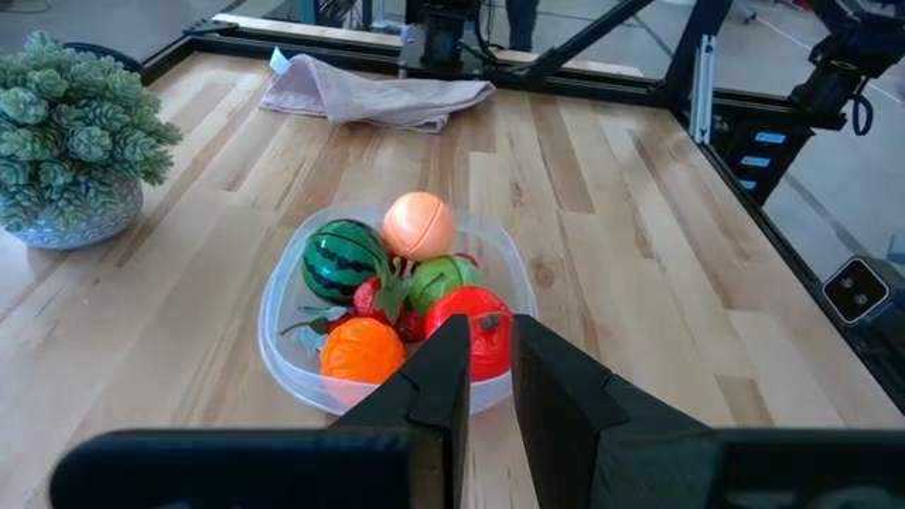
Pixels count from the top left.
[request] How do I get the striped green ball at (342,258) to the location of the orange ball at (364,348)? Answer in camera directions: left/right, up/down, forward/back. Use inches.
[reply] 0.9 inches to the right; 2.0 inches down; 1.8 inches back
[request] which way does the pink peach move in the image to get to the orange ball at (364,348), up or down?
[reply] Down
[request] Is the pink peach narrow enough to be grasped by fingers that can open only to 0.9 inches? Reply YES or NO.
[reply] NO
